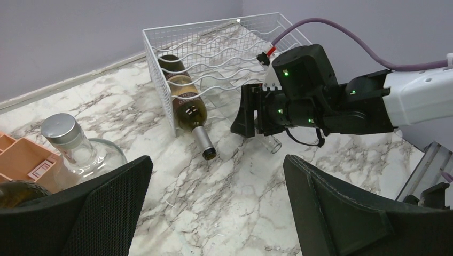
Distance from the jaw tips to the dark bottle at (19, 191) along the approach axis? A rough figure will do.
0.02 m

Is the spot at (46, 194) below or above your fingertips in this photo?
below

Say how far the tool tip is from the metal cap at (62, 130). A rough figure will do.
0.19 m

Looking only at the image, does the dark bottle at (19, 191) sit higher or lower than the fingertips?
lower

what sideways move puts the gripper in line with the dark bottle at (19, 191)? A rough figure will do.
0.20 m left

